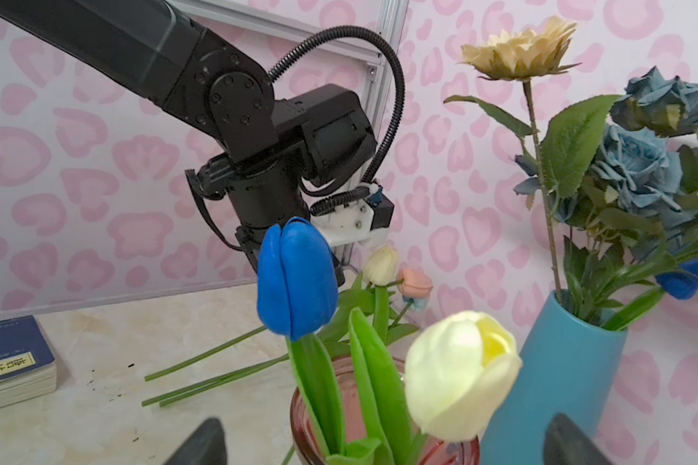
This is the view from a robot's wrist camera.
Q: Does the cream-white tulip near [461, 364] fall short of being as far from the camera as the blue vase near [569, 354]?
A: Yes.
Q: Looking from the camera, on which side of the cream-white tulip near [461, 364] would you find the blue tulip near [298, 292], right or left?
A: Left.
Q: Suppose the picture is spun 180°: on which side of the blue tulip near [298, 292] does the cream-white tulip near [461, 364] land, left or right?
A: Left.
